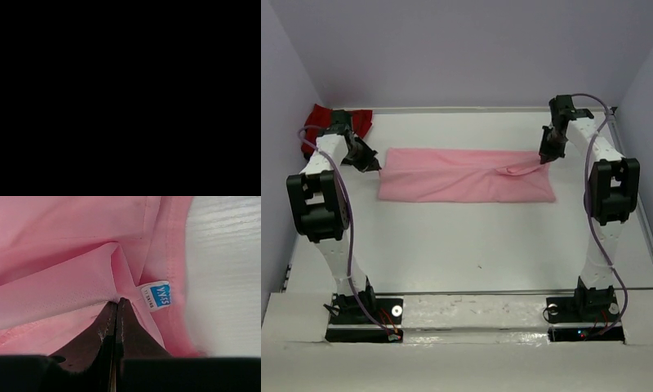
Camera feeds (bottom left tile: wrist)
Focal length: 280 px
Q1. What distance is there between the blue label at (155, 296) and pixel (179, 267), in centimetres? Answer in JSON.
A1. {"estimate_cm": 2.7}

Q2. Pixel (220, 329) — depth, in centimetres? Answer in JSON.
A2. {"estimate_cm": 23.3}

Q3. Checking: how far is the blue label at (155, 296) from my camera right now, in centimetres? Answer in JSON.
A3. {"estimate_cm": 20.7}

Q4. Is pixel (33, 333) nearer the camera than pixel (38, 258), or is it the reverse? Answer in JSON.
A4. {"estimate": "pixel (38, 258)"}

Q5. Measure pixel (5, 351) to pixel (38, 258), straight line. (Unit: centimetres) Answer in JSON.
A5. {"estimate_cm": 9.8}

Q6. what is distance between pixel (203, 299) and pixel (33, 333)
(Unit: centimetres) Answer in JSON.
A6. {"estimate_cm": 13.7}

